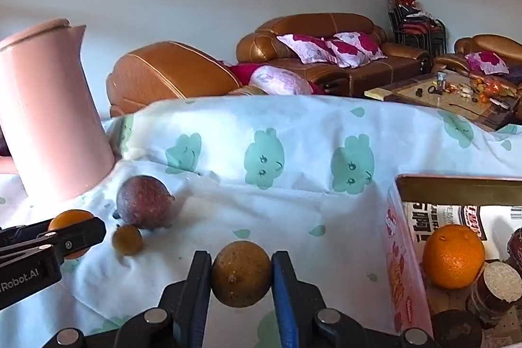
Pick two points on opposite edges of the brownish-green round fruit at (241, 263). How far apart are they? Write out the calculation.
Real size ≈ 2.7 cm
Endpoints: (241, 240), (241, 307)
Size in pixels = 307 - 240 = 67 px
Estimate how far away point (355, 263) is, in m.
0.19
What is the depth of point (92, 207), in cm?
29.4
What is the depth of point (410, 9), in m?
2.90
